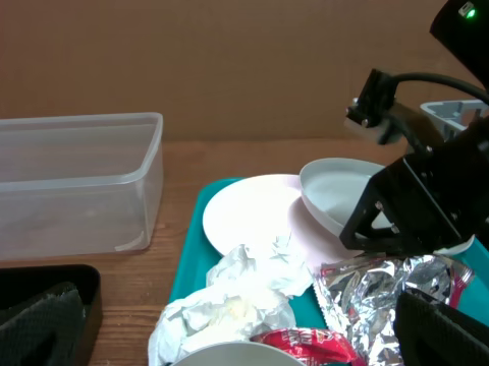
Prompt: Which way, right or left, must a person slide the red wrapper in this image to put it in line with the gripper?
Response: left

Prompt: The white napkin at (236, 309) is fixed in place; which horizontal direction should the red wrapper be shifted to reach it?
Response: left

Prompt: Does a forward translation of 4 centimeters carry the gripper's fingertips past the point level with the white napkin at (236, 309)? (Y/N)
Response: N

